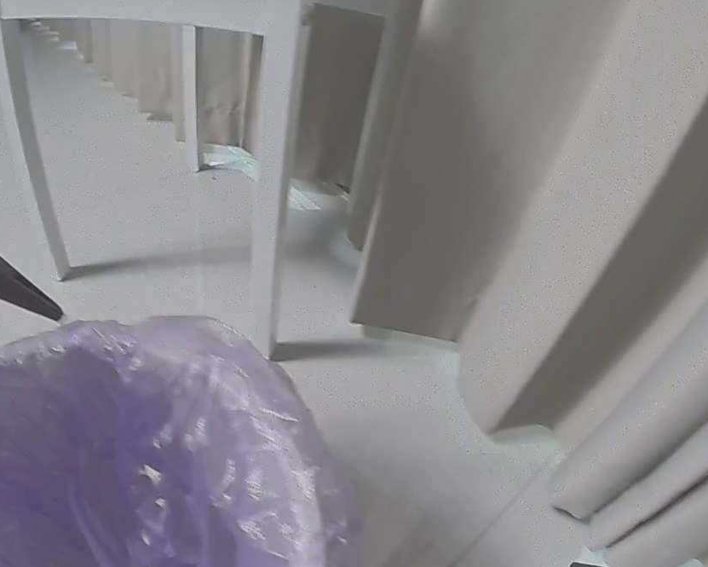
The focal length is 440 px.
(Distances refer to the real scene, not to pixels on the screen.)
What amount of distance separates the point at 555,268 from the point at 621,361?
0.128 meters

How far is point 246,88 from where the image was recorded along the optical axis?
832mm

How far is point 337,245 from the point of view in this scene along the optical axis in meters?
0.739

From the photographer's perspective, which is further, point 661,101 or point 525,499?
point 525,499

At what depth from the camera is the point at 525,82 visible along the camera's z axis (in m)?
0.369

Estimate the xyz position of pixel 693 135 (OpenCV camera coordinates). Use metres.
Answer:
(0.221, -0.104, 0.243)

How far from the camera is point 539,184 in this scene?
0.423 metres

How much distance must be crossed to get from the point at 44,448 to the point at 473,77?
0.434 meters

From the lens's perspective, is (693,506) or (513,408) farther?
(513,408)

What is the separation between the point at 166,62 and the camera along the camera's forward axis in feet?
3.021

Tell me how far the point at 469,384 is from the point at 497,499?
0.440ft

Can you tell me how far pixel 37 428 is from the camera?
0.217 meters

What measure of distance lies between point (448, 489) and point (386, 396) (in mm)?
134

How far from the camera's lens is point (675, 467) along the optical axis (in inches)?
11.33

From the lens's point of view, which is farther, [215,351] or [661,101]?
[661,101]

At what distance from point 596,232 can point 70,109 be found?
125.6 centimetres

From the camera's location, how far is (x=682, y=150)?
25.1 centimetres

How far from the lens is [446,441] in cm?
48.1

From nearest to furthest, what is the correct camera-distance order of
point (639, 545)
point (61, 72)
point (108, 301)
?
point (639, 545) → point (108, 301) → point (61, 72)

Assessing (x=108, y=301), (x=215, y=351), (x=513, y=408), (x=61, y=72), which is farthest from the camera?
(x=61, y=72)

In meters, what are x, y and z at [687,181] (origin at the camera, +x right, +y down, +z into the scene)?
(0.236, -0.081, 0.269)

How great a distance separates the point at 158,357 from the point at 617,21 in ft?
1.396

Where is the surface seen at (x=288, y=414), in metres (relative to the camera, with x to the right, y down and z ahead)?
(-0.030, 0.059, 0.194)
